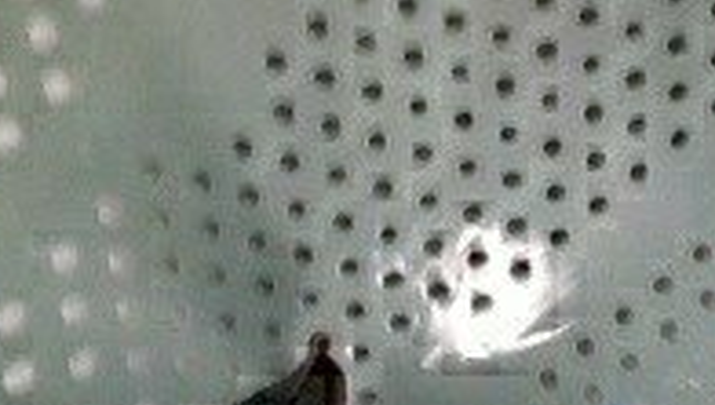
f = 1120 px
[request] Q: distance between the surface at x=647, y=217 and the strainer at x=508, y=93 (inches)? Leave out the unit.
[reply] 1.2
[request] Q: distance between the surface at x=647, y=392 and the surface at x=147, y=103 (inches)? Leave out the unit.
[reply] 3.9
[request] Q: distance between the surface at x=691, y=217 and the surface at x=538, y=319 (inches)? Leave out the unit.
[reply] 1.2
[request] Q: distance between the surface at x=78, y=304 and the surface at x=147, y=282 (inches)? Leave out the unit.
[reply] 0.5
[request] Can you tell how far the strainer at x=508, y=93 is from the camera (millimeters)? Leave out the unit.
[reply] 190
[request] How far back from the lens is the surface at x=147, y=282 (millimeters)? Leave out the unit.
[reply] 192
